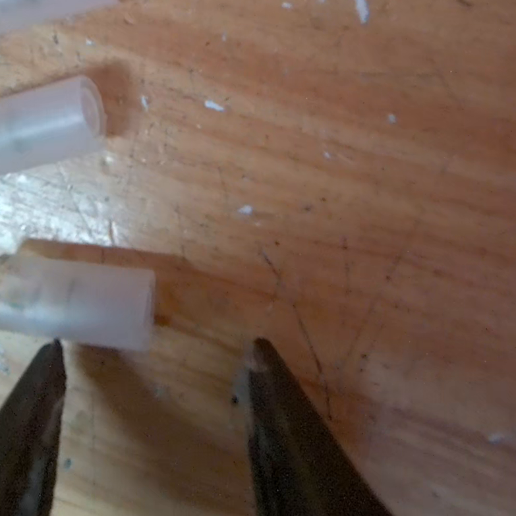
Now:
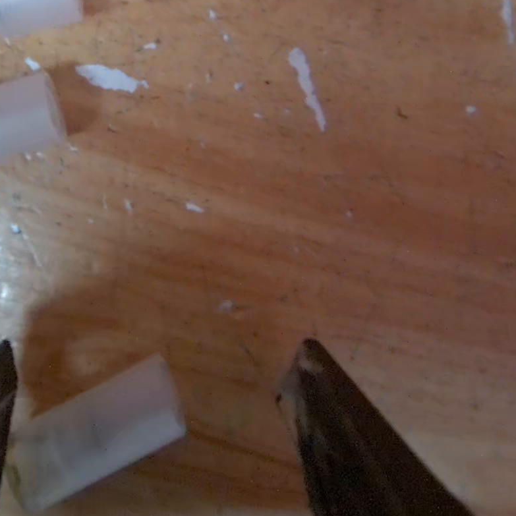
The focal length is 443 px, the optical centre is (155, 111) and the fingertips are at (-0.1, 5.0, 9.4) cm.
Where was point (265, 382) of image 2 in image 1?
[286, 294]
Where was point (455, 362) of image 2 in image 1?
out of view
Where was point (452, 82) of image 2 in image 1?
out of view
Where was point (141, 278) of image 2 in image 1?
[156, 177]
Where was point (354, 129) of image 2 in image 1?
[403, 19]
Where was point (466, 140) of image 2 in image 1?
out of view
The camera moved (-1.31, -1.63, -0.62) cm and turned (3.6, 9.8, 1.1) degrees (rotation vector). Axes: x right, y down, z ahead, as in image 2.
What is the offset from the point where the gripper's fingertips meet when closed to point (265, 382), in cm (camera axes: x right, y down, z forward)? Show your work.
In image 1: (286, 294)
Lens distortion: small, but non-square pixels can throw off triangulation
Estimated depth ~ 10.3 cm
Right of the camera ~ 2.6 cm
Down from the camera ~ 5.9 cm
Offset = (right, down, depth) - fingertips = (2.6, 5.9, 10.3) - (-0.1, 5.0, 9.4) = (2.7, 0.9, 0.9) cm
Between the fingers? maybe
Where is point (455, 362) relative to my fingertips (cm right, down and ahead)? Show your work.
In image 1: out of view, so can't triangulate
Estimated depth ~ 10.3 cm
Right of the camera ~ 7.0 cm
Down from the camera ~ 5.5 cm
Offset = (right, down, depth) - fingertips = (7.0, 5.5, 10.3) - (-0.1, 5.0, 9.4) = (7.1, 0.5, 0.9) cm
Between the fingers? no
